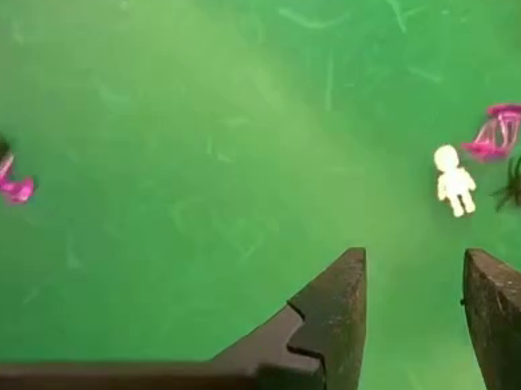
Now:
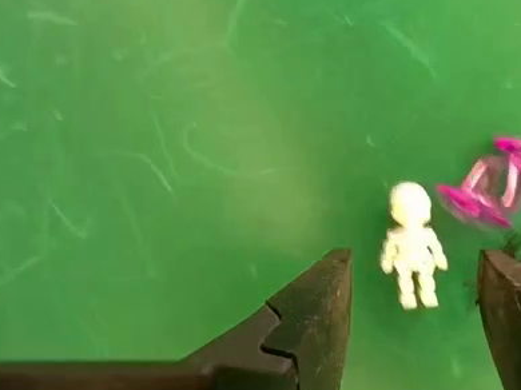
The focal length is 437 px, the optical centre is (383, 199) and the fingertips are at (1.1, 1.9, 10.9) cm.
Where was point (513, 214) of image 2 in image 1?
[510, 148]
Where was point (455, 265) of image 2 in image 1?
[481, 186]
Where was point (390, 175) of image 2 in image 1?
[431, 146]
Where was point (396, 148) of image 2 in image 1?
[429, 132]
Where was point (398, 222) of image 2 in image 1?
[442, 171]
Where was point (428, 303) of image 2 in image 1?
[469, 210]
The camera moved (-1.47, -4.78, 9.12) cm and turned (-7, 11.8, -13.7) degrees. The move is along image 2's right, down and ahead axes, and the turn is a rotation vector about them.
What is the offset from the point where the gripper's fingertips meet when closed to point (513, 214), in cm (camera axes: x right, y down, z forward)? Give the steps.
Match in image 1: (510, 148)
Lens distortion: small
With the camera's turn undone = (510, 148) rotated by (7, -11.8, 13.7) degrees = (433, 117)
Parallax in y = 117 - 214 = -97 px
Pixels from centre = 117 - 199 = -82 px
Depth = (focal length × move down - pixels from centre × move ahead) / parallax = (437 × (-4.78) - (-82) × 9.12) / (-97) = (-2088.86 - (-747.84)) / (-97) = -1341.02 / (-97) = 13.8 cm
Right of the camera = (x - centre x) × depth / focal length = (513 - 383) × 13.8 / 437 = 4.1 cm
Down from the camera = (y - centre y) × depth / focal length = (214 - 199) × 13.8 / 437 = 0.5 cm
From the fingertips = (right, down, depth) - fingertips = (4.1, 0.5, 13.8) - (1.1, 1.9, 10.9) = (3.0, -1.4, 2.9) cm
Would closing now pinch that exact spot? no
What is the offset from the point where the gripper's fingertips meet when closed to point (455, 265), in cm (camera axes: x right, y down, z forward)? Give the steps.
Match in image 1: (481, 186)
Lens distortion: small
With the camera's turn undone = (481, 186) rotated by (7, -11.8, 13.7) degrees = (397, 146)
Parallax in y = 146 - 265 = -119 px
Pixels from centre = 146 - 199 = -53 px
Depth = (focal length × move down - pixels from centre × move ahead) / parallax = (437 × (-4.78) - (-53) × 9.12) / (-119) = (-2088.86 - (-483.36)) / (-119) = -1605.5 / (-119) = 13.5 cm
Right of the camera = (x - centre x) × depth / focal length = (455 - 383) × 13.5 / 437 = 2.2 cm
Down from the camera = (y - centre y) × depth / focal length = (265 - 199) × 13.5 / 437 = 2.0 cm
From the fingertips = (right, down, depth) - fingertips = (2.2, 2.0, 13.5) - (1.1, 1.9, 10.9) = (1.1, 0.1, 2.6) cm
Would closing now pinch that exact spot? no
